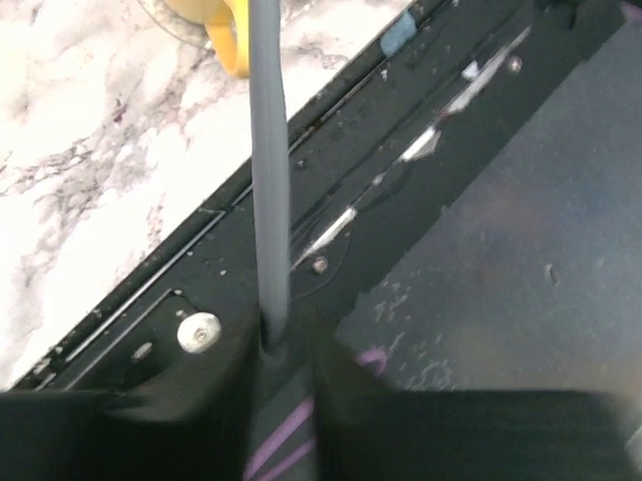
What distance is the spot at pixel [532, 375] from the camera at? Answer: around 45.8 cm
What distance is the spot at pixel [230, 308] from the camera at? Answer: around 32.9 cm
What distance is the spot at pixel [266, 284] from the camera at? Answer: around 12.1 cm
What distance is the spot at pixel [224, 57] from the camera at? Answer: around 24.8 cm
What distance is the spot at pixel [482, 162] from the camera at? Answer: around 40.3 cm
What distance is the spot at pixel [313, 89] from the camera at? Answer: around 33.8 cm
